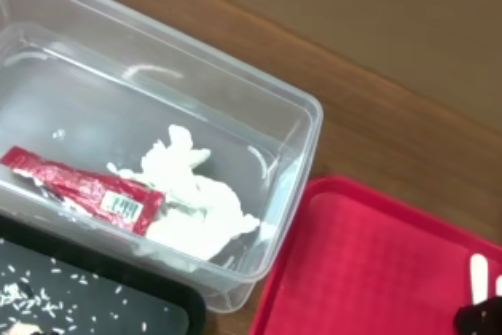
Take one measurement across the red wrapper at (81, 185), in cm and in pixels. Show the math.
True size: about 13.9 cm
Edge pixels: (4, 155), (157, 216)
Apparent size = sqrt((157 - 4)^2 + (216 - 155)^2) = 165 px
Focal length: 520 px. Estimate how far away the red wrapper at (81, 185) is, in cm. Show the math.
Depth = focal length * true size / apparent size = 520 * 13.9 / 165 = 43.8 cm
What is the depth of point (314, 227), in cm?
53.5
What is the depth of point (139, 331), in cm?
43.8
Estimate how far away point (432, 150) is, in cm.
63.4
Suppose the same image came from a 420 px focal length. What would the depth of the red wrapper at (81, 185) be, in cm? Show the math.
Depth = focal length * true size / apparent size = 420 * 13.9 / 165 = 35.4 cm
